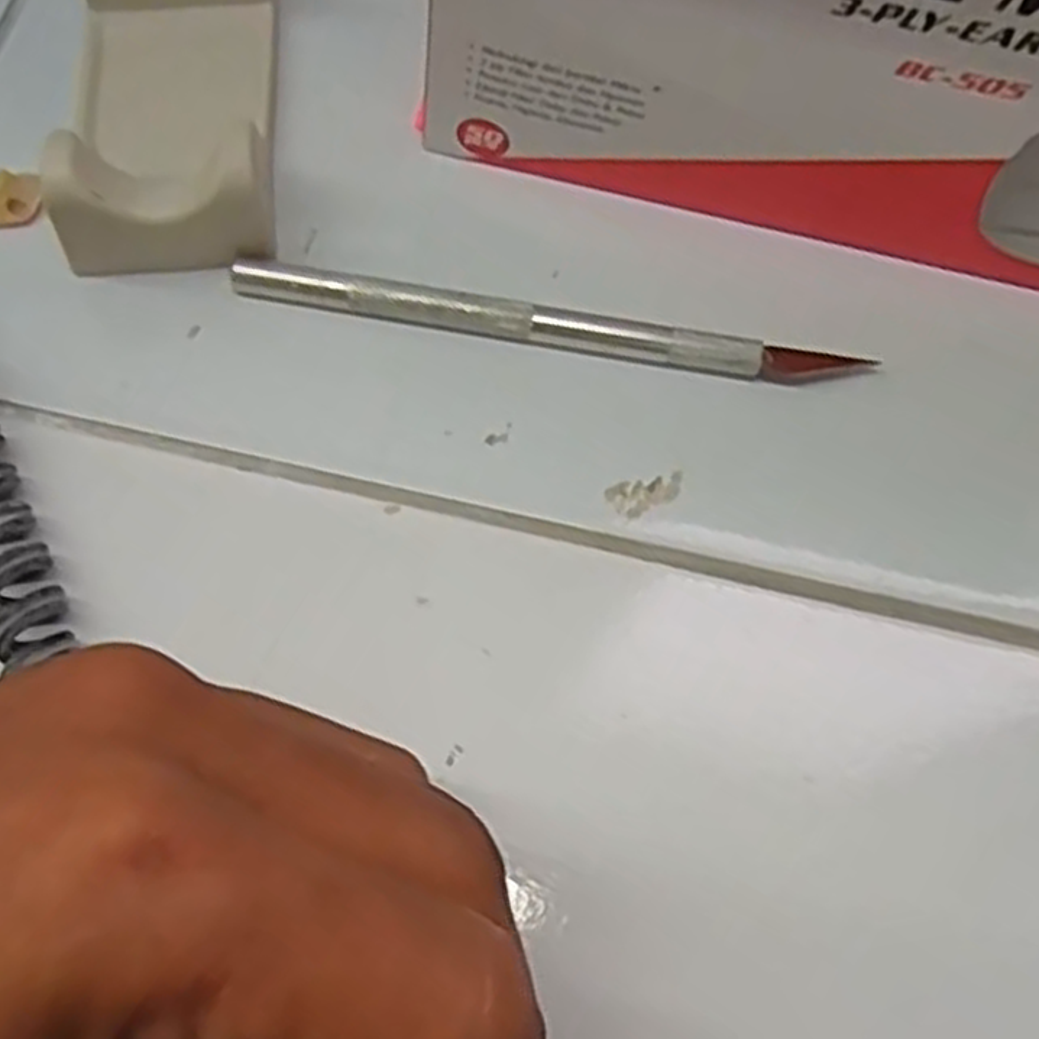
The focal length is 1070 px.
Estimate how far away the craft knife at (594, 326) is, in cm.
23.5
